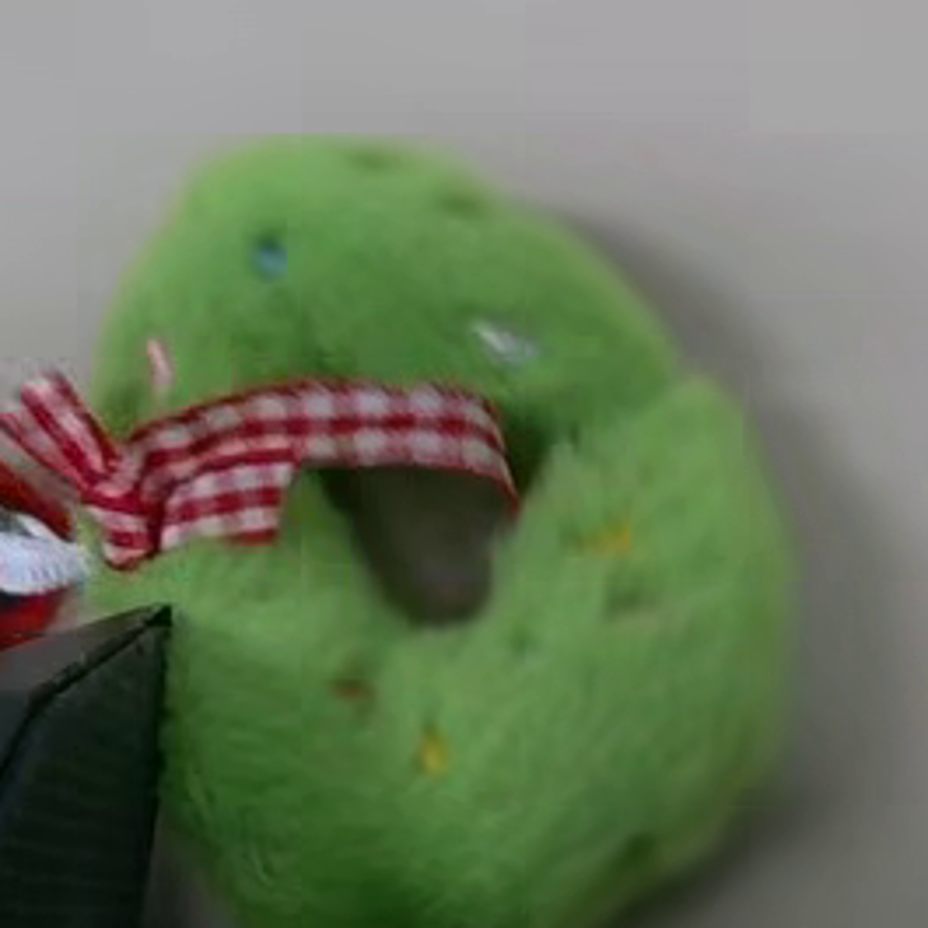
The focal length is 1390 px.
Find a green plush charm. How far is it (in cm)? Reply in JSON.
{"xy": [467, 719], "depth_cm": 9.4}
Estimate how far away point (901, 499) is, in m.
0.107
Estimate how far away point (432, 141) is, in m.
0.121
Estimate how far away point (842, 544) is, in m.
0.107
